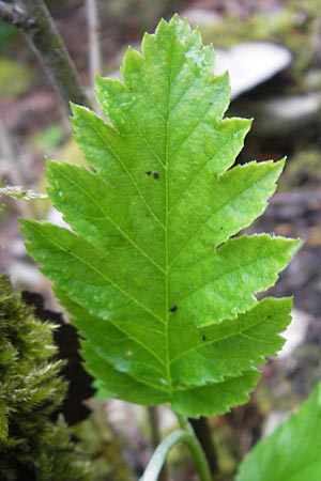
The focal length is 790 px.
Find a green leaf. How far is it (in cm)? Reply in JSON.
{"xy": [167, 234], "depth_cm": 18.0}
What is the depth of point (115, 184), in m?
0.177
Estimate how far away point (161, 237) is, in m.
0.180
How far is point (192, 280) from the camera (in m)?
0.182
